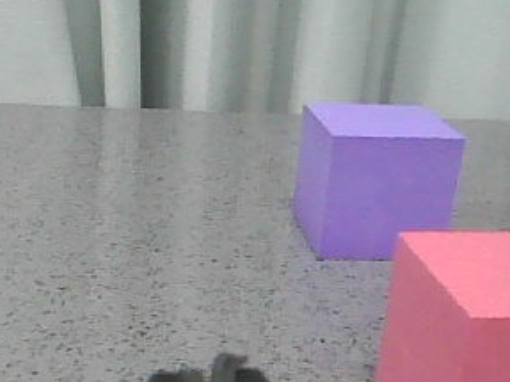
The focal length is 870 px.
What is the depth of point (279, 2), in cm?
66.0
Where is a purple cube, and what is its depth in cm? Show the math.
Location: (377, 166)
Endpoints: (298, 179), (456, 184)
Span in the image = √((456 − 298)² + (184 − 179)²) = 158 px
Real span ≈ 7.7 cm
Distance = focal length × real span ÷ span in the image = 870 × 7.7 ÷ 158 = 42.4 cm
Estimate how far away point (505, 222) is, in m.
0.463
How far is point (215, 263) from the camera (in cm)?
39.2
